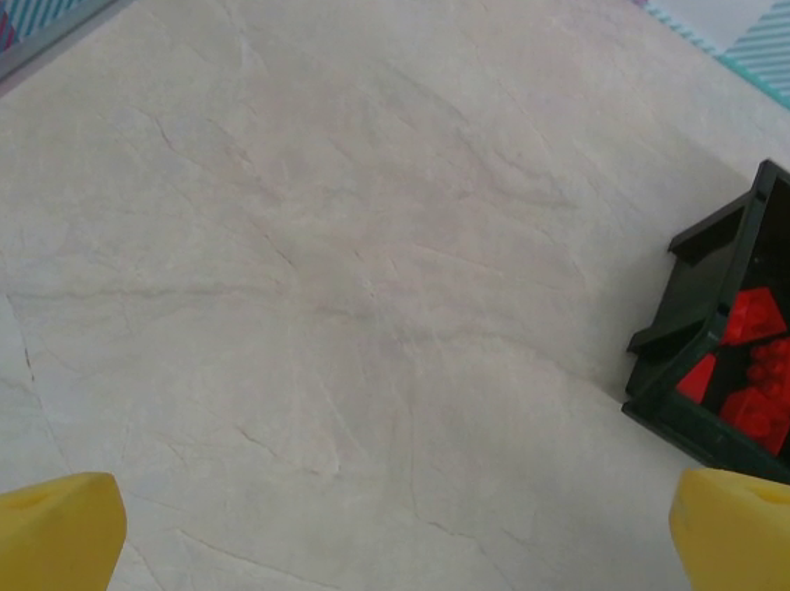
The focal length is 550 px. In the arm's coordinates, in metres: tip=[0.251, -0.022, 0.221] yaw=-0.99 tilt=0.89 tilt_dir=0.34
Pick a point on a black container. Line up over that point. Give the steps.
Black container: at (778, 239)
Where the gripper would land: (281, 516)
Offset right in the picture ≈ 0.317 m
Offset up in the picture ≈ 0.173 m
Picture right, in the arm's axes = (cos(yaw), sin(yaw)) = (cos(-0.99), sin(-0.99)) = (0.549, -0.836)
Picture up, in the arm's axes = (-sin(yaw), cos(yaw)) = (0.836, 0.549)
Move = offset right × picture right + offset up × picture up = 0.317 × (0.549, -0.836) + 0.173 × (0.836, 0.549) = (0.319, -0.170) m
Target = tip + move = (0.251, -0.022) + (0.319, -0.170) = (0.570, -0.192) m
Distance to move = √(0.319² + (-0.170)²) = 0.361 m
Already lined up (within 0.02 m)? 0.361 ≥ 0.02, so no
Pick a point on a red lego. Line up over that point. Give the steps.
Red lego: at (755, 319)
Where the gripper would land: (281, 516)
Offset right in the picture ≈ 0.301 m
Offset up in the picture ≈ 0.119 m
Picture right, in the arm's axes = (cos(yaw), sin(yaw)) = (cos(-0.99), sin(-0.99)) = (0.549, -0.836)
Picture up, in the arm's axes = (-sin(yaw), cos(yaw)) = (0.836, 0.549)
Move = offset right × picture right + offset up × picture up = 0.301 × (0.549, -0.836) + 0.119 × (0.836, 0.549) = (0.265, -0.186) m
Target = tip + move = (0.251, -0.022) + (0.265, -0.186) = (0.516, -0.208) m
Distance to move = √(0.265² + (-0.186)²) = 0.324 m
Already lined up (within 0.02 m)? 0.324 ≥ 0.02, so no
